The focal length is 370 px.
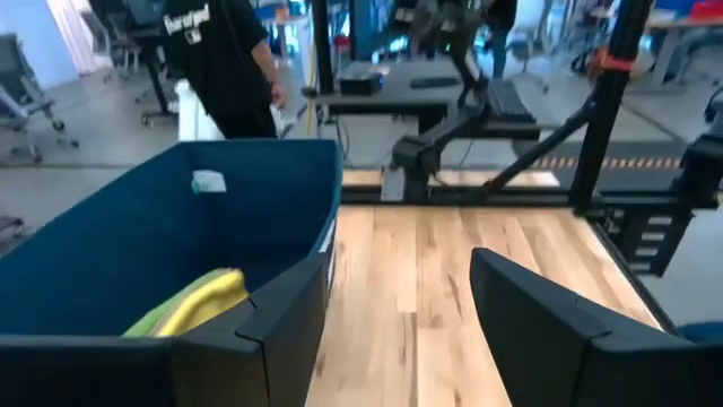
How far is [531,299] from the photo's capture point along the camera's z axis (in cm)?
7.4

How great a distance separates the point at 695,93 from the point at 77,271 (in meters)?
5.936

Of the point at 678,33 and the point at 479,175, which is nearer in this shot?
the point at 479,175

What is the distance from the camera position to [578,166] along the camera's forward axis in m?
0.769

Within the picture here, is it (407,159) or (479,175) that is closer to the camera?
(407,159)

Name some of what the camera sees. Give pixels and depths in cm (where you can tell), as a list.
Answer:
- bin [168,226]: 52.5 cm
- person [227,68]
- yellow-green towel [198,304]

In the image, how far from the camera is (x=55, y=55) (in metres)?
4.163

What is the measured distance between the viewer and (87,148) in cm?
337.1

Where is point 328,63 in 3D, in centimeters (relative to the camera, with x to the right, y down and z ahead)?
(-11.8, -46.6, 118.6)

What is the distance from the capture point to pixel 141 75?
4527mm

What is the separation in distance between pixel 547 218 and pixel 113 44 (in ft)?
16.490

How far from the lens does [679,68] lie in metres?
4.429

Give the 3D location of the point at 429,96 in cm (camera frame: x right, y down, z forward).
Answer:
(21.4, -36.2, 119.6)

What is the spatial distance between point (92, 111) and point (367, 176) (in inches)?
186.27

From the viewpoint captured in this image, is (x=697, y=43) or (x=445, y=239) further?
(x=697, y=43)

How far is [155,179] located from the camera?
50.1 cm

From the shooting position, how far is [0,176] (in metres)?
2.968

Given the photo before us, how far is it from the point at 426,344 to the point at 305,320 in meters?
0.478
